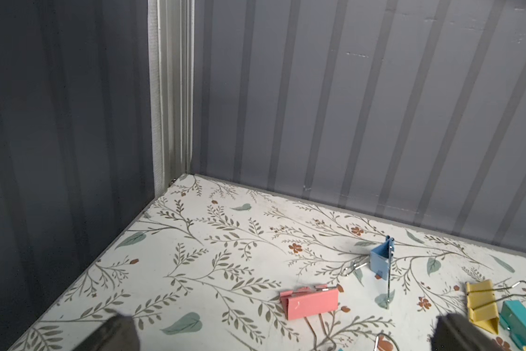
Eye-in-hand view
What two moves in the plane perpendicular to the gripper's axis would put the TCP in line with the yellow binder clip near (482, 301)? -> 8.0 in right and 7.1 in down
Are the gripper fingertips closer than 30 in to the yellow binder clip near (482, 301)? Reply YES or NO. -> YES
